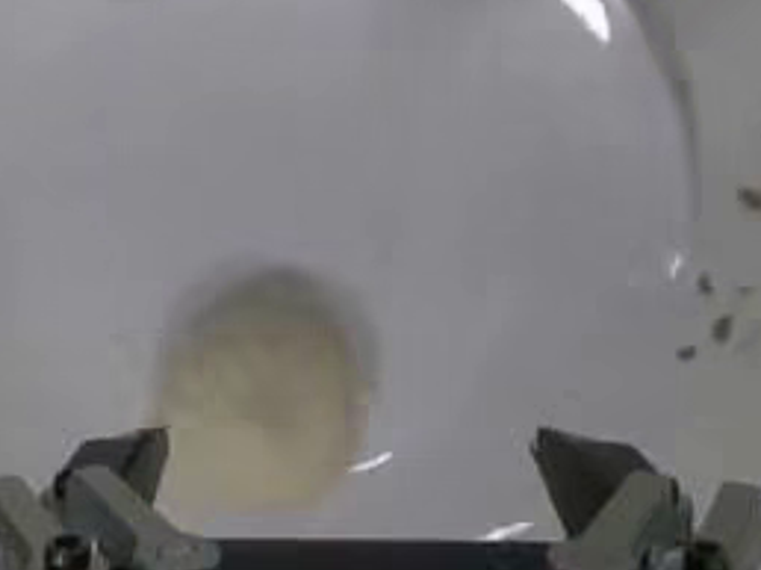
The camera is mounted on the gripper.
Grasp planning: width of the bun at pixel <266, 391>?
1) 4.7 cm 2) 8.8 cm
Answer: 2) 8.8 cm
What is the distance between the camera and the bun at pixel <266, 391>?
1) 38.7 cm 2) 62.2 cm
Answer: 1) 38.7 cm
